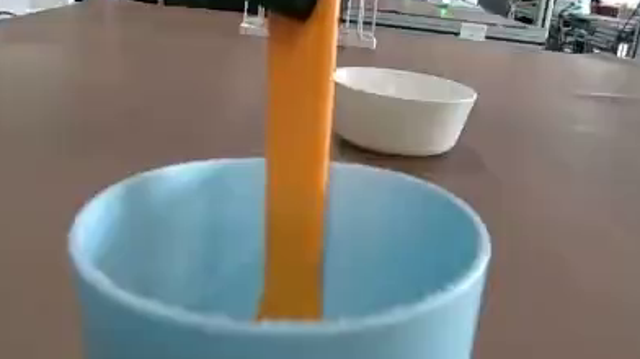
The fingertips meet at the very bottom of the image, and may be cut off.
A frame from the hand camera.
From the wrist camera view, how far is the brush from the fingertips (m)?
~0.06 meters
Tell me how far the end effector's fingertips are from the blue cup. Use m.
~0.09 meters
